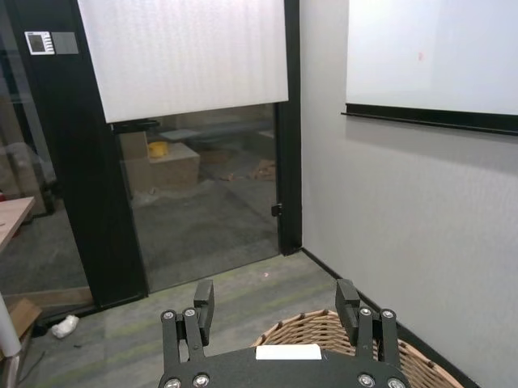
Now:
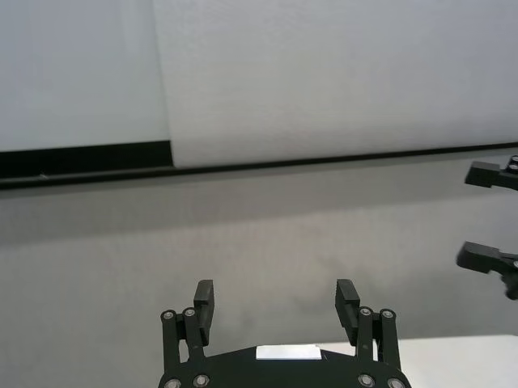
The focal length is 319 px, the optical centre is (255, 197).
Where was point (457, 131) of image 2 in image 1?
out of view
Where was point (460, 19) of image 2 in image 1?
out of view
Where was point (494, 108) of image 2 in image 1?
out of view
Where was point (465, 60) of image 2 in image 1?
out of view
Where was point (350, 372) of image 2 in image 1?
on the gripper
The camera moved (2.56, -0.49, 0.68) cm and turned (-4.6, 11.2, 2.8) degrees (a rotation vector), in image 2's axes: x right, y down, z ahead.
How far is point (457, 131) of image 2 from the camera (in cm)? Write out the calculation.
Match in image 1: out of view, so can't triangulate
Depth: about 65.9 cm
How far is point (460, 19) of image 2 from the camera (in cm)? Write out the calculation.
Match in image 1: out of view, so can't triangulate
Depth: about 54.3 cm
